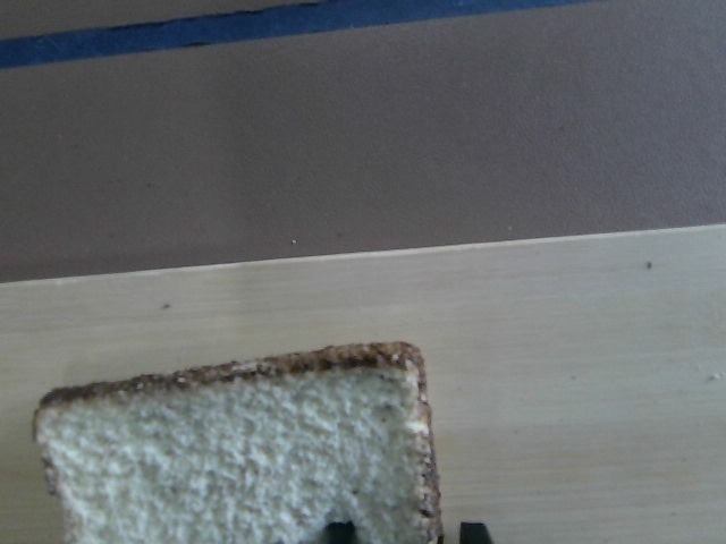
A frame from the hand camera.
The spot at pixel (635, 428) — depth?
It's 15.2 centimetres away.
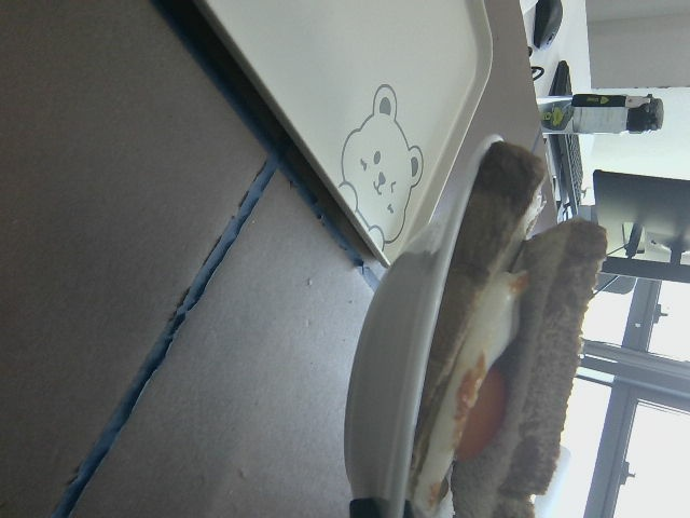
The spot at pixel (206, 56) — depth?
It's 24.3 centimetres away.
